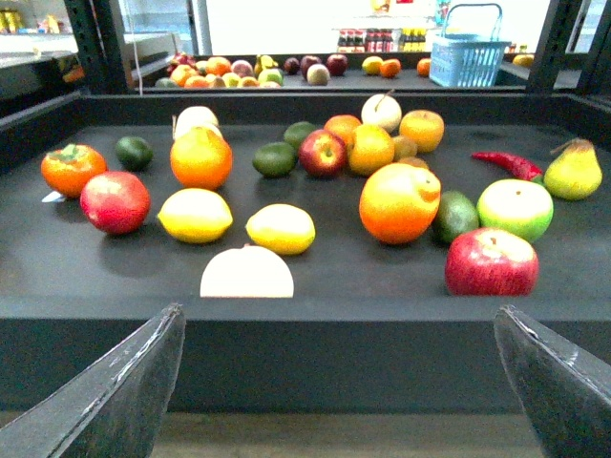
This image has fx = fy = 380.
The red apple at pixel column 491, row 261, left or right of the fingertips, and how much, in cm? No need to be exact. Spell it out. Right fifteen centimetres
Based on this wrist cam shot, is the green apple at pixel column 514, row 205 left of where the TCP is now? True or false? False
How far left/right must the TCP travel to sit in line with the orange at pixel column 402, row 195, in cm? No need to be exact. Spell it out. Right ten centimetres
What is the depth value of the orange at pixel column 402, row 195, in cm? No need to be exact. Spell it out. Forty-three centimetres
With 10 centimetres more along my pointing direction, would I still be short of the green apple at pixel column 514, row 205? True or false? True
